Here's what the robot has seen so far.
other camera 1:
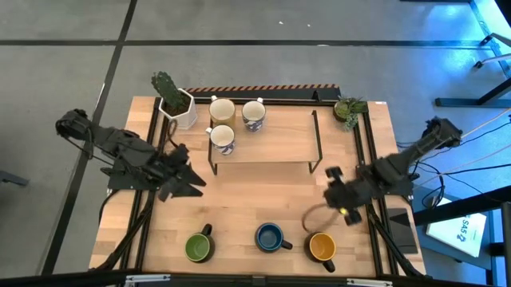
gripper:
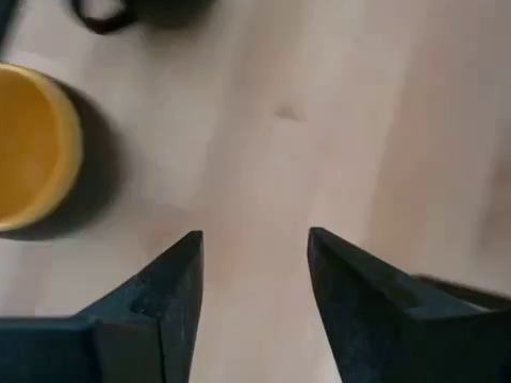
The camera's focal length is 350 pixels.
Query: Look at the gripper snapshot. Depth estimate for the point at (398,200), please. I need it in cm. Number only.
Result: 29.6
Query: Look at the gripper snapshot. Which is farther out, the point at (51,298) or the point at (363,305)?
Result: point at (51,298)
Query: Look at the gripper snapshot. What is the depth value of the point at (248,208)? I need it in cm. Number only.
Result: 27.9
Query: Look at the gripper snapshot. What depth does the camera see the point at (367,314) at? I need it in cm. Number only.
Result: 7.4
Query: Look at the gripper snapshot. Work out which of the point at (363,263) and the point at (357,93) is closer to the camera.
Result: point at (363,263)
